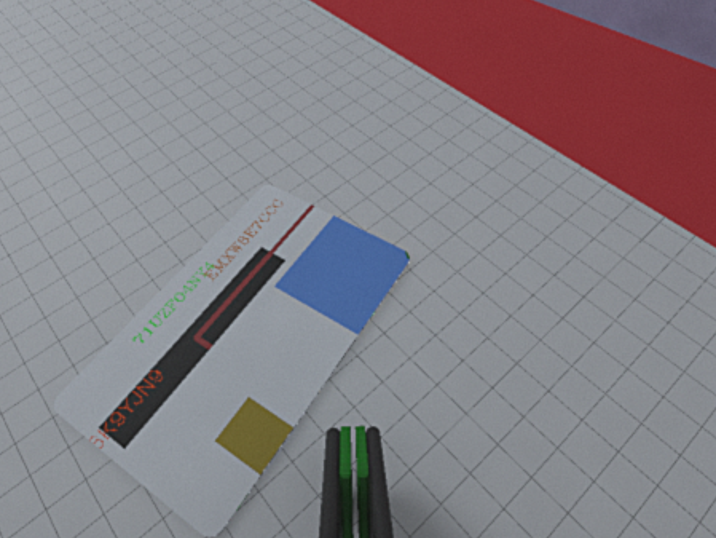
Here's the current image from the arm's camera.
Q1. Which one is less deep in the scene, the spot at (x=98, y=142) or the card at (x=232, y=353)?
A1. card at (x=232, y=353)

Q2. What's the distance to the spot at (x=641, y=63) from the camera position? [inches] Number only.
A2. 7.5

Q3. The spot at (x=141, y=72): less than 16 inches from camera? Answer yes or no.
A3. Yes

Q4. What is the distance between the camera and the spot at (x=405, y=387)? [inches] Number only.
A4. 4.9

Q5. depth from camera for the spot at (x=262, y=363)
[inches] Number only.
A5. 5.0

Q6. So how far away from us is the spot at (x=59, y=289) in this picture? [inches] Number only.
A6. 5.5

